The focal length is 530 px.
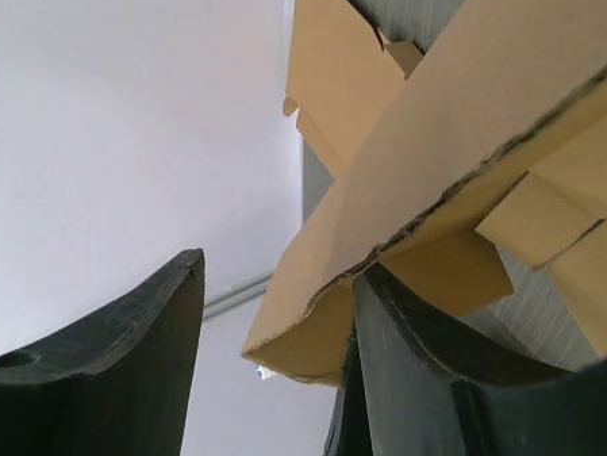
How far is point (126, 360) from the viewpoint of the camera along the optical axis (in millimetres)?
78

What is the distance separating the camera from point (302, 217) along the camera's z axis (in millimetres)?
909

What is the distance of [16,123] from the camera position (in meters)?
0.57

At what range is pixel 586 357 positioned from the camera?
0.43 m

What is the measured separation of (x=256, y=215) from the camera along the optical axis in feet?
2.92

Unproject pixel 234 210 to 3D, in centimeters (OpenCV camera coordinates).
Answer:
(-11.1, -2.9, 85.1)

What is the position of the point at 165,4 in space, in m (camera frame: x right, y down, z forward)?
(-0.150, -0.243, 0.561)

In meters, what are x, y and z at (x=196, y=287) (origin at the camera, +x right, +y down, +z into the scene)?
(-0.027, 0.015, 0.135)

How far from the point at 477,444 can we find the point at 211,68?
0.64m

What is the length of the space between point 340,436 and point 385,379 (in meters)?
0.16

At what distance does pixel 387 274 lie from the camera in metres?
0.13

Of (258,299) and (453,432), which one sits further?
(258,299)

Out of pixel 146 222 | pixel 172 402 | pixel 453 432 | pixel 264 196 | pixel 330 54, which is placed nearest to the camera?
pixel 453 432

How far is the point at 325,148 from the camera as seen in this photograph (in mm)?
688

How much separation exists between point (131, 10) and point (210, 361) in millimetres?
603

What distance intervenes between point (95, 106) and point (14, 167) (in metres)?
0.12

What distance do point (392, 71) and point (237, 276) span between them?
0.58 meters

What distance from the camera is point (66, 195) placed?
0.67 meters

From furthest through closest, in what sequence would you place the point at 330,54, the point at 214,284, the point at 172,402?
1. the point at 214,284
2. the point at 330,54
3. the point at 172,402

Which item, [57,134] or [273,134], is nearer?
[57,134]

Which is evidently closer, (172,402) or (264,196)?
(172,402)

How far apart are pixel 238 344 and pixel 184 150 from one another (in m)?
0.39

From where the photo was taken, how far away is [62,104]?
23.00 inches
